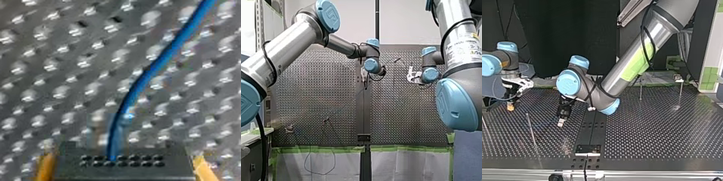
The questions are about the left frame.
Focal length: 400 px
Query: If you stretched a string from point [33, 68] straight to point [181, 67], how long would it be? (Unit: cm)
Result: 8.7
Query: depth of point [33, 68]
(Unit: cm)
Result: 23.7
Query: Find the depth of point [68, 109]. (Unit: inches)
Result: 9.9
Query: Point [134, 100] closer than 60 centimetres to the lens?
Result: Yes
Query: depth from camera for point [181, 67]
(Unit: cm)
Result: 23.2
